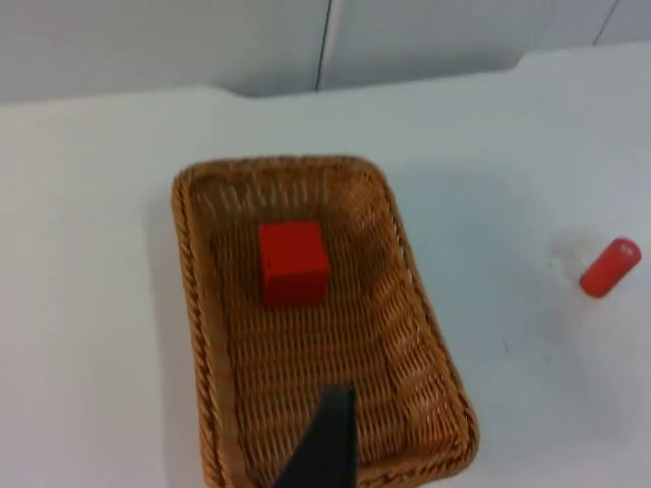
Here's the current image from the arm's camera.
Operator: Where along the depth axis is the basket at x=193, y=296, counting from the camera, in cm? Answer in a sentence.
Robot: The basket at x=193, y=296 appears at a camera distance of 46.7 centimeters.
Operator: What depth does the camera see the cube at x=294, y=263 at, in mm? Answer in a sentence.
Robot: The distance from the camera to the cube at x=294, y=263 is 494 millimeters.
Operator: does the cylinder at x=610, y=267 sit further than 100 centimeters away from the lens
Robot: no
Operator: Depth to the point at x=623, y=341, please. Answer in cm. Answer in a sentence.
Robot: From the viewpoint of this photo, the point at x=623, y=341 is 58.0 centimeters away.
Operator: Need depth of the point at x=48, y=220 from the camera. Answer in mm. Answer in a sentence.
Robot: In camera coordinates, the point at x=48, y=220 has a depth of 566 millimeters.
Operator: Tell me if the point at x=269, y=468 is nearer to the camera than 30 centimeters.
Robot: no
